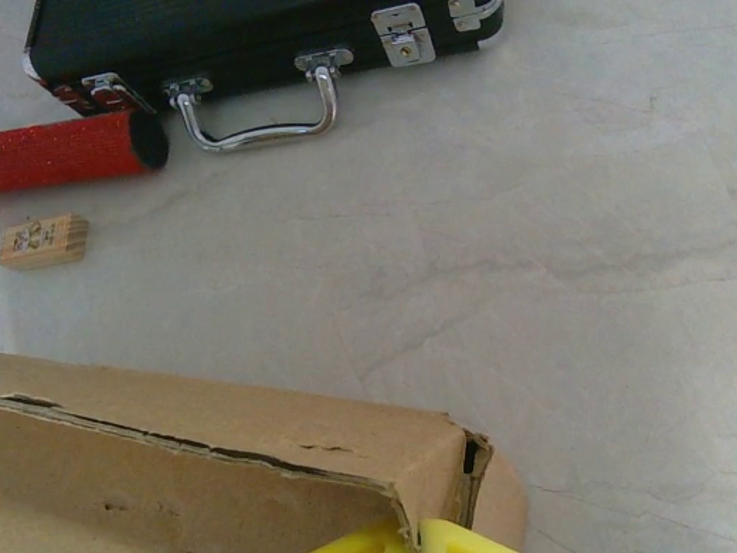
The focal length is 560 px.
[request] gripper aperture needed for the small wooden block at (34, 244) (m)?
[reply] roughly 0.032 meters
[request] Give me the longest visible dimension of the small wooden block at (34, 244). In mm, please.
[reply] roughly 62 millimeters
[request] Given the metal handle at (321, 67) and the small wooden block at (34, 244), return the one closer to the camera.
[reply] the metal handle
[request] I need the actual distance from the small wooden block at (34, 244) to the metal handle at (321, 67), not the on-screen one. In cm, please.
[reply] roughly 22.9 centimeters
